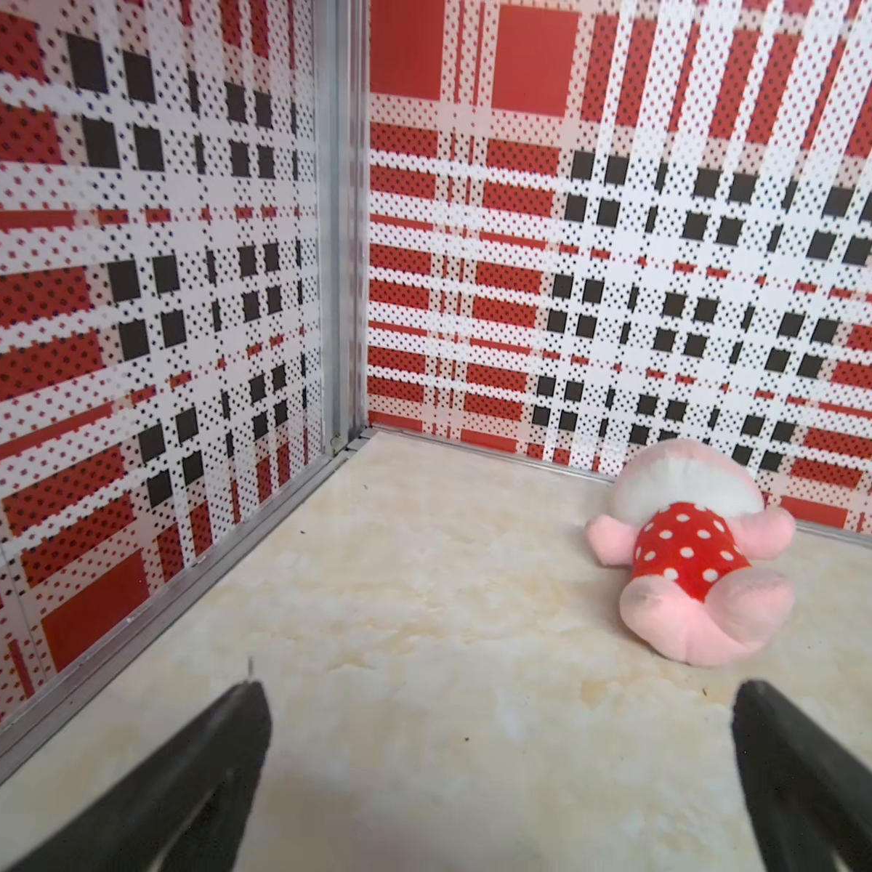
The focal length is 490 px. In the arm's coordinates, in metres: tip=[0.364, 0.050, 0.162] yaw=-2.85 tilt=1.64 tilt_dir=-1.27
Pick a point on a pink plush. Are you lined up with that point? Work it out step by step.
Pink plush: at (690, 559)
Where the gripper would land if lowered vertically: below the image
Gap right in the image ≈ 0.134 m
Gap up in the image ≈ 0.184 m
Image right, in the arm's axes = (cos(yaw), sin(yaw)) = (cos(-2.85), sin(-2.85)) = (-0.958, -0.287)
Image up, in the arm's axes = (-sin(yaw), cos(yaw)) = (0.287, -0.958)
Move = gap right × image right + gap up × image up = 0.134 × (-0.958, -0.287) + 0.184 × (0.287, -0.958) = (-0.076, -0.215) m
New position = tip + move = (0.364, 0.050) + (-0.076, -0.215) = (0.288, -0.165) m
Distance to move = √((-0.076)² + (-0.215)²) = 0.228 m
Lined up (within 0.02 m)? 0.228 ≥ 0.02, so no
